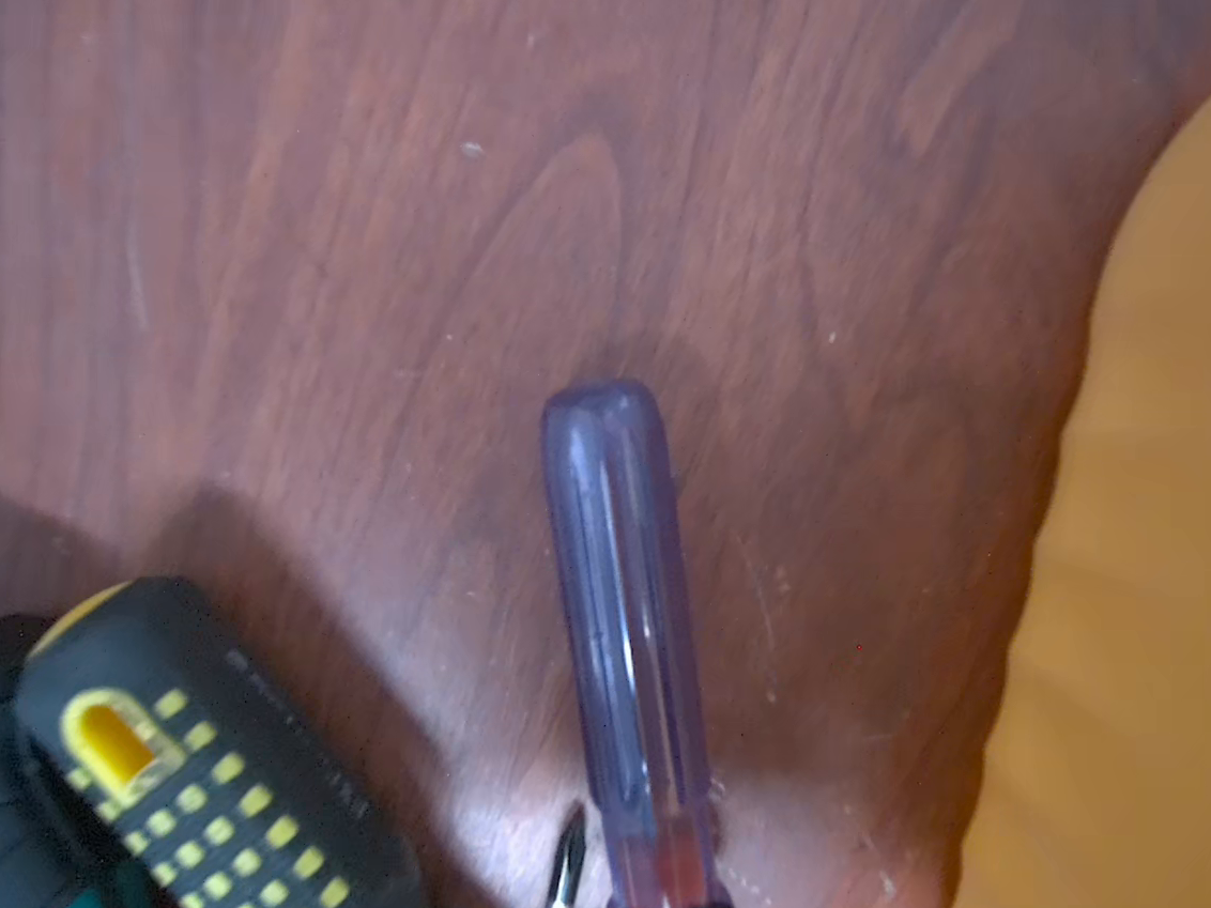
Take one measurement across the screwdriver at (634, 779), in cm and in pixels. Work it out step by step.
Actual size: about 1.8 cm
Opposite edges: (589, 786), (707, 770)
Size in pixels = sqrt((707 - 589)^2 + (786 - 770)^2) = 119 px
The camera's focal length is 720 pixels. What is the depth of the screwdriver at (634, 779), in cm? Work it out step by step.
Depth = focal length * actual size / size in pixels = 720 * 1.8 / 119 = 10.9 cm
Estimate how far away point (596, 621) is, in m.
0.10
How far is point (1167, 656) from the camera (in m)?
0.07
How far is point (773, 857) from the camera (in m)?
0.12
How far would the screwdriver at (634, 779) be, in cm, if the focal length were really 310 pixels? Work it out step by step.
Depth = focal length * actual size / size in pixels = 310 * 1.8 / 119 = 4.7 cm
